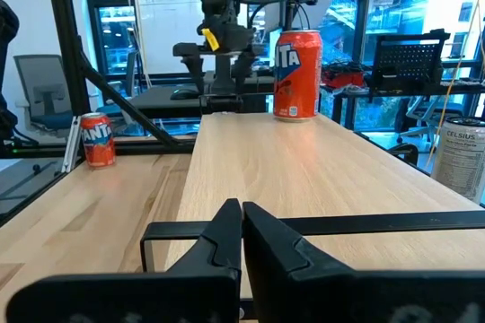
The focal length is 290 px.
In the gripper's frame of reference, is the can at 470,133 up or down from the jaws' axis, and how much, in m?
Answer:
down 0.032
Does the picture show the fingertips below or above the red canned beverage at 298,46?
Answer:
below
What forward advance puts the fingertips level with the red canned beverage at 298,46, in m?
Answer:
0.317
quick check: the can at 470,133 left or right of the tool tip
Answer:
right
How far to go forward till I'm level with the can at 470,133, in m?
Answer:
0.237
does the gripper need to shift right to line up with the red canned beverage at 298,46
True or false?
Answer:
true
